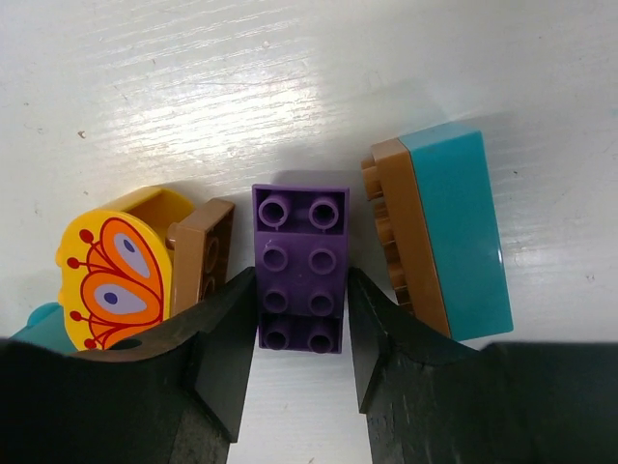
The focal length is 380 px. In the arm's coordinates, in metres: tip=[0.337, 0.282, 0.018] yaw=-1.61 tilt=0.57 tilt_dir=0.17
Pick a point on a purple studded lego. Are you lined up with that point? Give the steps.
Purple studded lego: pixel (299, 221)
Going straight down, the gripper lands at: (302, 278)
Error right in the picture ≈ 0.003 m
Error up in the picture ≈ 0.027 m
Picture right, in the arm's axes = (cos(yaw), sin(yaw)) = (cos(-1.61), sin(-1.61)) = (-0.039, -0.999)
Picture up, in the arm's axes = (-sin(yaw), cos(yaw)) = (0.999, -0.039)
Move = error right × picture right + error up × picture up = 0.003 × (-0.039, -0.999) + 0.027 × (0.999, -0.039) = (0.027, -0.004) m
Target = tip + move = (0.337, 0.282) + (0.027, -0.004) = (0.364, 0.278) m
Distance to move = √(0.027² + (-0.004)²) = 0.027 m
Lined up (within 0.02 m)? 0.027 ≥ 0.02, so no
